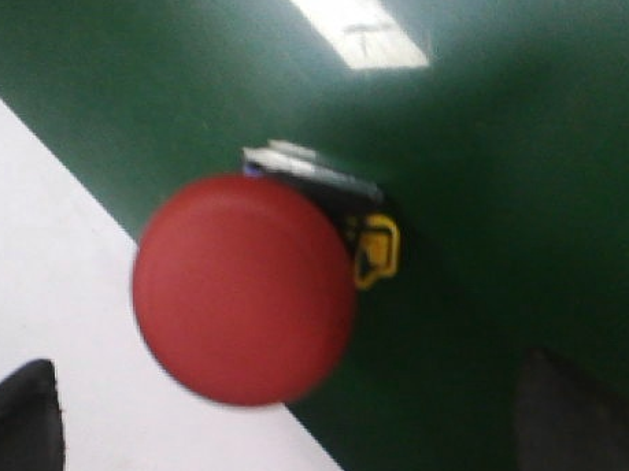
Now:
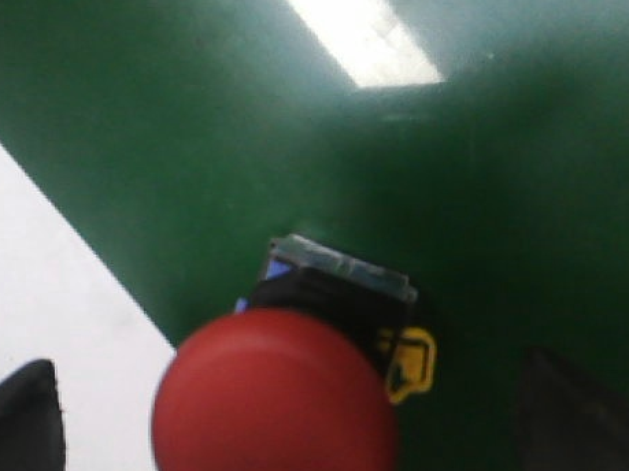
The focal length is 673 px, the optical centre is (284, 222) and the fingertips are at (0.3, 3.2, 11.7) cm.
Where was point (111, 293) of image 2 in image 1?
[118, 257]
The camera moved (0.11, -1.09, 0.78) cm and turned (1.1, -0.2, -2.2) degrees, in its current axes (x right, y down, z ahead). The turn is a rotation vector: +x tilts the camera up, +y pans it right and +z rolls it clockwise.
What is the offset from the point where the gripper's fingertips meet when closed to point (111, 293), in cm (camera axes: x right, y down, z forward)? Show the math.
Same point in image 1: (118, 257)
Lens distortion: small
Corrected for the turn = (118, 257) rotated by (-1.1, 0.2, 2.2) degrees = (119, 264)
Parallax in y = 264 − 293 = -29 px
Pixels from centre = 264 − 222 = 42 px
Depth = (focal length × move down − pixels from centre × move ahead) / parallax = (673 × (-1.09) − 42 × 0.78) / (-29) = (-733.57 − 32.76) / (-29) = -766.33 / (-29) = 26.4 cm
Right of the camera = (x − centre x) × depth / focal length = (111 − 284) × 26.4 / 673 = -6.8 cm
Down from the camera = (y − centre y) × depth / focal length = (293 − 222) × 26.4 / 673 = 2.8 cm
From the fingertips = (right, down, depth) − fingertips = (-6.8, 2.8, 26.4) − (0.3, 3.2, 11.7) = (-7.1, -0.4, 14.7) cm
Between the fingers? no
